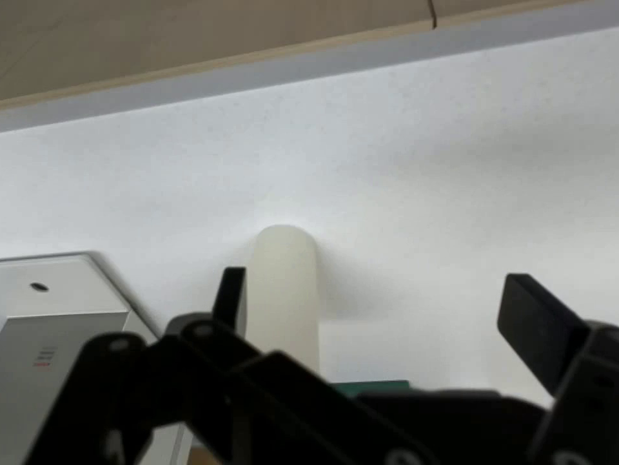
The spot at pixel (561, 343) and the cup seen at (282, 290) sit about 0.29 m from each other.
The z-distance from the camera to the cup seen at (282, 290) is 0.40 m.
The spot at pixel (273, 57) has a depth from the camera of 0.37 m.
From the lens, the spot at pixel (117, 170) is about 0.42 m away.
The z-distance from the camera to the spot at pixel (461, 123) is 0.37 m.
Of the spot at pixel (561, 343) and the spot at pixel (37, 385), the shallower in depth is the spot at pixel (561, 343).
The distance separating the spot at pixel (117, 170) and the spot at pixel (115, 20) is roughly 0.31 m.
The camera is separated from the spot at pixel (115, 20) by 0.63 m.
